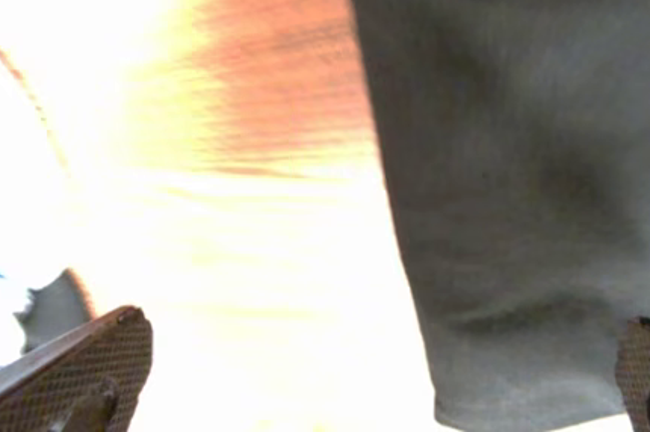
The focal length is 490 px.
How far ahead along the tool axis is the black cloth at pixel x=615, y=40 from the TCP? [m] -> 0.059m more.
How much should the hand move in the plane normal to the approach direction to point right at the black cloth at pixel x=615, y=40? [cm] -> Move 6.1cm to the right and 4.4cm up.
